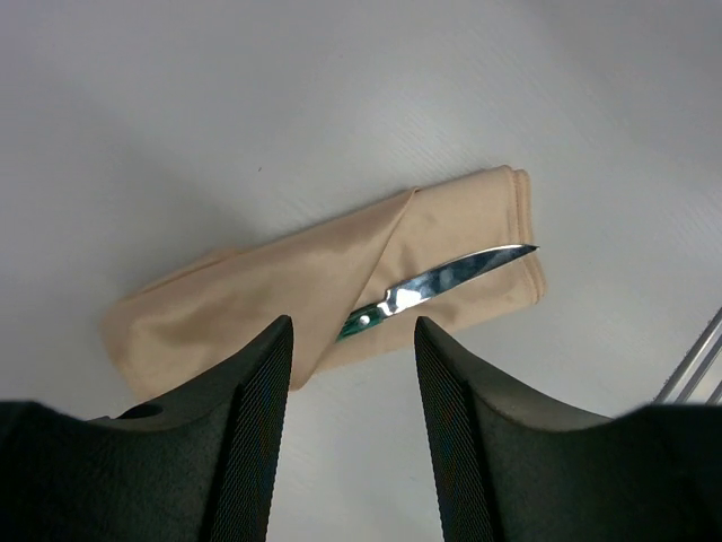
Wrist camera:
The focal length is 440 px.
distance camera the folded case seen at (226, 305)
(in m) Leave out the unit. 0.237
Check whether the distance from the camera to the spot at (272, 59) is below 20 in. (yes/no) Yes
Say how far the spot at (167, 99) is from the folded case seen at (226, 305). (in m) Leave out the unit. 0.121
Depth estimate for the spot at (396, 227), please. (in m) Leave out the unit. 0.270
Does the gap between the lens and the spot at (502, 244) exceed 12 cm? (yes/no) Yes
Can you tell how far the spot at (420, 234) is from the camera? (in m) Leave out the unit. 0.279
